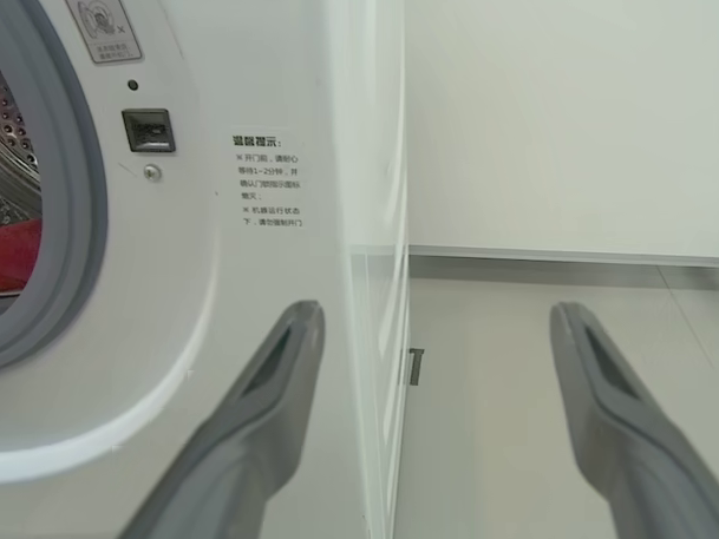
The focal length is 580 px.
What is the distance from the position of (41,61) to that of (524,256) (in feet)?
2.634

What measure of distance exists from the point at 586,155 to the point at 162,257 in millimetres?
706

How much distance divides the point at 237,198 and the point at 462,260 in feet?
2.685

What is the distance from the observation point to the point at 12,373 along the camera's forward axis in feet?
1.232

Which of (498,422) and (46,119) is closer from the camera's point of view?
(46,119)

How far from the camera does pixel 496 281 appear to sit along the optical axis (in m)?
0.992

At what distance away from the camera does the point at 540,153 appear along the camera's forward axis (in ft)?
2.792

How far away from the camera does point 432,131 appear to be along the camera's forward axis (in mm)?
858

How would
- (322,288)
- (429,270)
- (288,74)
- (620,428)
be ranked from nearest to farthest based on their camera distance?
(620,428) → (288,74) → (322,288) → (429,270)

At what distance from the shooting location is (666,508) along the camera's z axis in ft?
0.207

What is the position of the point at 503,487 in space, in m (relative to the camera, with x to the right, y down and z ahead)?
(0.159, 0.240, 0.629)

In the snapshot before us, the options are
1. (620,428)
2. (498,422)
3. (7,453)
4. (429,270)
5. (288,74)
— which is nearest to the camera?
(620,428)

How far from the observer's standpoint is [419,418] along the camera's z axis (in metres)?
0.727

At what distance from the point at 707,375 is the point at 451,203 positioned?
0.446 m

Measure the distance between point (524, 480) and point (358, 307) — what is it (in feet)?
1.398

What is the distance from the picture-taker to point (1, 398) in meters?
0.388

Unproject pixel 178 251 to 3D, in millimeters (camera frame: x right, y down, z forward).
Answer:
(-93, -9, 311)

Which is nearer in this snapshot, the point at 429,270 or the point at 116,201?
the point at 116,201

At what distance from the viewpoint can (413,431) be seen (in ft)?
2.328

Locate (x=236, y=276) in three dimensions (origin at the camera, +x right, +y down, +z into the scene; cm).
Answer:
(-6.0, 0.3, 29.7)

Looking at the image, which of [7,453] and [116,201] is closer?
[116,201]

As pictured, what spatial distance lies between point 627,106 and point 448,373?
457 mm

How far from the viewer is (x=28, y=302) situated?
33.9cm
